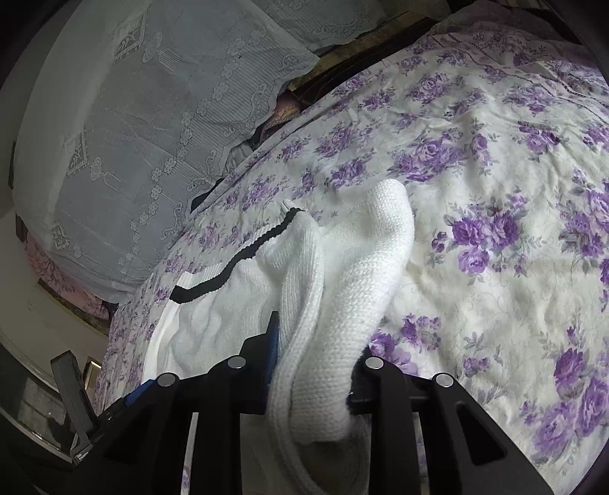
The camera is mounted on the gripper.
Based on this photo, what's the distance between the spot at pixel (398, 389) and the sweater at pixel (343, 286)? I need it in inches. Roughly is fine. 2 inches
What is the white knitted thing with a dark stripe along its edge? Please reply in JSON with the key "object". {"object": "knitted garment, such as a sweater"}
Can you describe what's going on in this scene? A black two-fingered gripper is at a white knitted item with a dark stripe, bunching part of it up between its jaws. Beneath it is a broad cloth printed with purple flowers, and a pale, lace-patterned fabric hangs in the background.
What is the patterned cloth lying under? The white knitted item
Is the spot at pixel (398, 389) or is the sweater at pixel (343, 286) the farther one from the camera? the sweater at pixel (343, 286)
